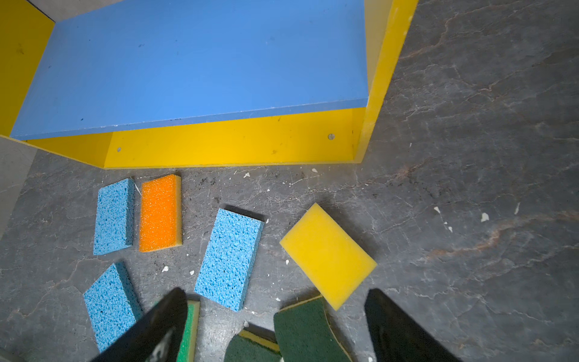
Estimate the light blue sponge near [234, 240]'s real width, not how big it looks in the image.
0.076 metres.
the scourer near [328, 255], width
0.068 metres.
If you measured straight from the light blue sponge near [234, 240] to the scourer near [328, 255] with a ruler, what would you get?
0.138 metres.
